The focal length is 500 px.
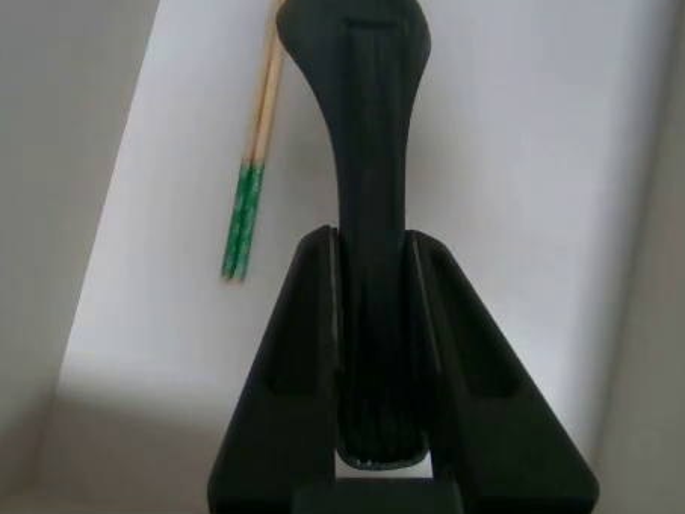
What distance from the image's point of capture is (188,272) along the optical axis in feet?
0.997

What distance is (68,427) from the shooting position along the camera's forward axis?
0.299 m

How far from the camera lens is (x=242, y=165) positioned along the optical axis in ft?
0.998

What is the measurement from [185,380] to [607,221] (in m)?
0.272

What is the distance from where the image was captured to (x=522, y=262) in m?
0.299

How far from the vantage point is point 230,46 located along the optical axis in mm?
311

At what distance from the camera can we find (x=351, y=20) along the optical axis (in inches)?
5.45

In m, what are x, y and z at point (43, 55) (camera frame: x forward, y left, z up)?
(0.226, 0.140, 0.094)

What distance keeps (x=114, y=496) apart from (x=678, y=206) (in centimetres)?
35.5

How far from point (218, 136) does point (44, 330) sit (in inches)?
5.98

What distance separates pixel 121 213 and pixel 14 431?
0.448 ft

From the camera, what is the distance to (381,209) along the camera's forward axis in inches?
5.03

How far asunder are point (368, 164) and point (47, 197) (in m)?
0.200

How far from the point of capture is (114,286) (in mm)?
303

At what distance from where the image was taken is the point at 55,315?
0.282 metres

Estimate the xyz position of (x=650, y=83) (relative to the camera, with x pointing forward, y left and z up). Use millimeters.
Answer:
(286, -178, 100)

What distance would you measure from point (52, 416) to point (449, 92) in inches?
12.49

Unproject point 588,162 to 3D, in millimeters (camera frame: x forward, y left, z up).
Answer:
(300, -149, 57)
